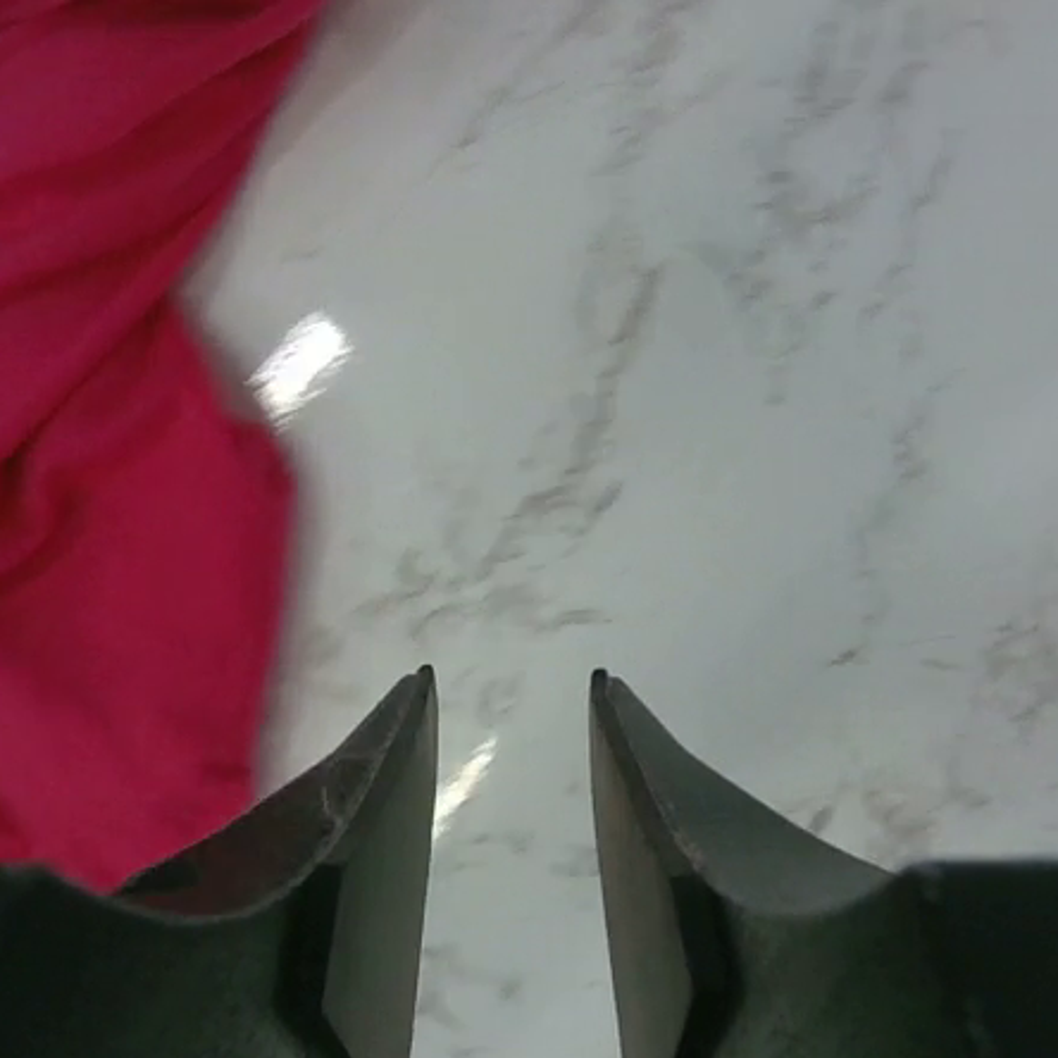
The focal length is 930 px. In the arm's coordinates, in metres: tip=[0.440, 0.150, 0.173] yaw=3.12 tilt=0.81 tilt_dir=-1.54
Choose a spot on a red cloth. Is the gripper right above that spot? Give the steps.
Red cloth: at (27, 530)
Spot straight below the gripper: (543, 611)
Error right in the image ~ -0.158 m
Error up in the image ~ 0.029 m
Image right, in the arm's axes = (cos(yaw), sin(yaw)) = (cos(3.12), sin(3.12)) = (-1.000, 0.022)
Image up, in the arm's axes = (-sin(yaw), cos(yaw)) = (-0.022, -1.000)
Move = error right * image right + error up * image up = -0.158 * (-1.000, 0.022) + 0.029 * (-0.022, -1.000) = (0.157, -0.032) m
Target = tip + move = (0.440, 0.150) + (0.157, -0.032) = (0.597, 0.118) m
Length of the move = sqrt(0.157**2 + (-0.032)**2) = 0.160 m
Lined up (within 0.02 m)? 0.160 >= 0.02, so no
